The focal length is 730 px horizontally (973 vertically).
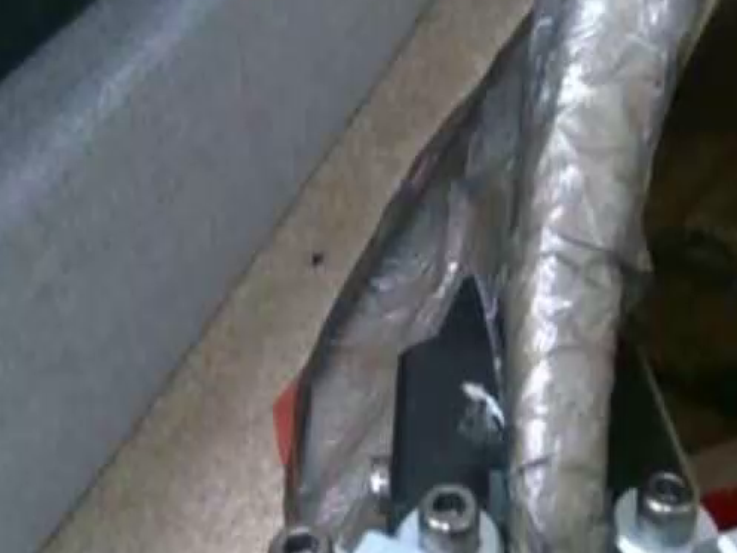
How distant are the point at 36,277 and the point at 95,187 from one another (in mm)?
38

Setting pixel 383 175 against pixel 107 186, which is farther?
pixel 383 175

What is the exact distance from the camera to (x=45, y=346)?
0.33 metres

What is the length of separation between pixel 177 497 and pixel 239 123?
0.16 meters

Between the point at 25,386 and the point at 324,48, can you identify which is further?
the point at 324,48

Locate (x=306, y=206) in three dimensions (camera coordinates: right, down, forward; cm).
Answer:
(-4.3, -3.6, 51.2)

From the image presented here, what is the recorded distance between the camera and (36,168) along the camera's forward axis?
0.964ft

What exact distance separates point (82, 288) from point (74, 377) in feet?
0.13

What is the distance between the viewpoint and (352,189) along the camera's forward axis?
20.32 inches

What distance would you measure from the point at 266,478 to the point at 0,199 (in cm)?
18.9

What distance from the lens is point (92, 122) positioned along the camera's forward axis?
1.009 feet

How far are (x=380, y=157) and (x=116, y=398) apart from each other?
224 millimetres

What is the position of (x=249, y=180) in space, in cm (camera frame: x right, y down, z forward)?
(-7.1, -4.3, 44.4)

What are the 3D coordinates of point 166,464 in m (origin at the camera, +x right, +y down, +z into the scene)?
(-0.117, 0.083, 0.426)

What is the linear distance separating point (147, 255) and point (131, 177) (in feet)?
0.15

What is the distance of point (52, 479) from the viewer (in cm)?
37.7

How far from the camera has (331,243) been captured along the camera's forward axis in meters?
0.49

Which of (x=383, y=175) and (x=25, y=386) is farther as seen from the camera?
(x=383, y=175)

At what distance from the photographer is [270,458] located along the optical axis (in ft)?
1.39

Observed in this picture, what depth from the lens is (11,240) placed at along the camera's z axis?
0.29 meters

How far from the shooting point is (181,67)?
0.34 metres
